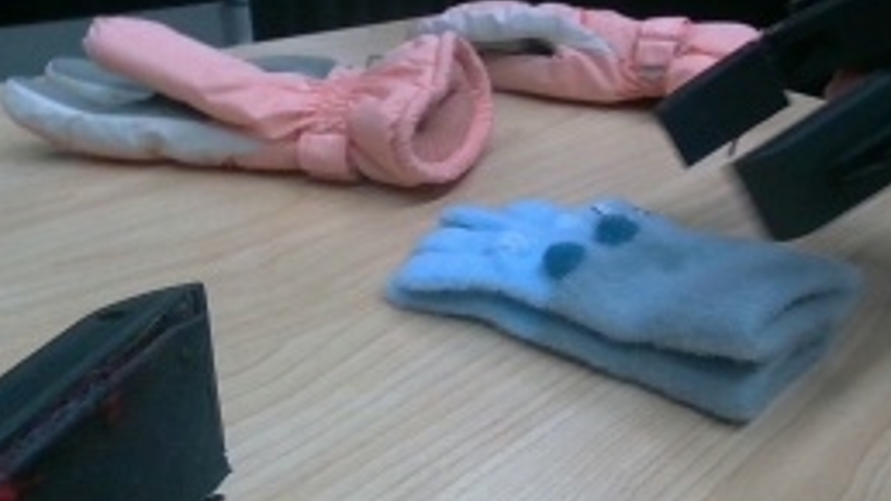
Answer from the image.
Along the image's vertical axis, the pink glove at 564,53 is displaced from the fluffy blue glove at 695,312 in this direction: up.
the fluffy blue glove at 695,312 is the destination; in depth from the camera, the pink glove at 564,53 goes closer
